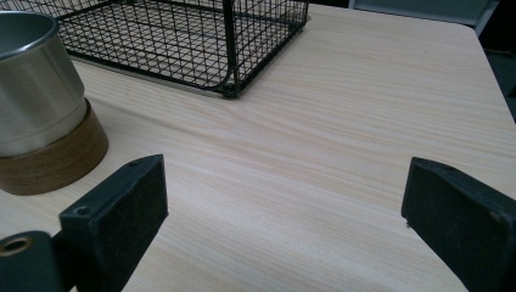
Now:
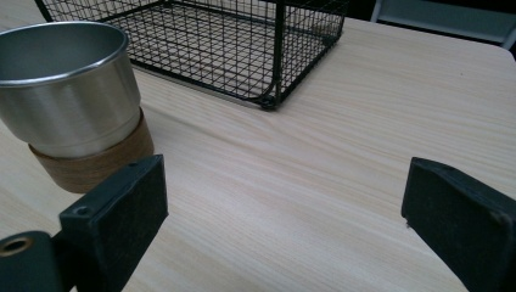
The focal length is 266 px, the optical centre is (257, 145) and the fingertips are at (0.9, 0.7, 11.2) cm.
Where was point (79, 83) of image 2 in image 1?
[2, 71]
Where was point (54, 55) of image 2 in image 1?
out of view
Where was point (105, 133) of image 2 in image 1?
[43, 127]
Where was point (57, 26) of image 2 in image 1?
out of view
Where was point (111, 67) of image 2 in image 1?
[38, 53]
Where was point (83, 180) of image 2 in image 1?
[24, 181]
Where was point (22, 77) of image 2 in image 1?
out of view
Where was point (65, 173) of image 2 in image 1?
[3, 174]
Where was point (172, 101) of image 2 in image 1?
[130, 96]
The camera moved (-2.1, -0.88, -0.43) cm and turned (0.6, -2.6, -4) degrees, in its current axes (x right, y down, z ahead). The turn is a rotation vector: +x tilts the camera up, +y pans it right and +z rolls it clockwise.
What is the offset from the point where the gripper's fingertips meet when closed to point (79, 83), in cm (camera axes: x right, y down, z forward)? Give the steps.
Same point in image 1: (2, 71)
Lens distortion: small
With the camera's turn undone = (2, 71) rotated by (-0.6, 2.6, 4) degrees = (30, 60)
Shift in x = 30 − 79 = -49 px
Pixels from centre = 30 − 257 = -227 px
Depth = (focal length × move right − pixels from centre × move ahead) / shift = (266 × (-2.1) − (-227) × (-0.43)) / (-49) = (-558.6 − 97.61) / (-49) = -656.21 / (-49) = 13.4 cm
Right of the camera ≈ -9.1 cm
Down from the camera ≈ -3.2 cm
From the fingertips = (right, down, depth) − fingertips = (-9.1, -3.2, 13.4) − (0.9, 0.7, 11.2) = (-10.0, -3.9, 2.2) cm
Would closing now pinch that exact spot? no
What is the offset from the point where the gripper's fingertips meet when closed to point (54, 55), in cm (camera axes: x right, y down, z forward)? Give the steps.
Same point in image 1: out of view, so can't triangulate
Depth by eye ≈ 17.5 cm
Right of the camera ≈ -13.6 cm
Down from the camera ≈ -6.0 cm
From the fingertips = (right, down, depth) − fingertips = (-13.6, -6.0, 17.5) − (0.9, 0.7, 11.2) = (-14.5, -6.7, 6.3) cm
Would closing now pinch that exact spot? no
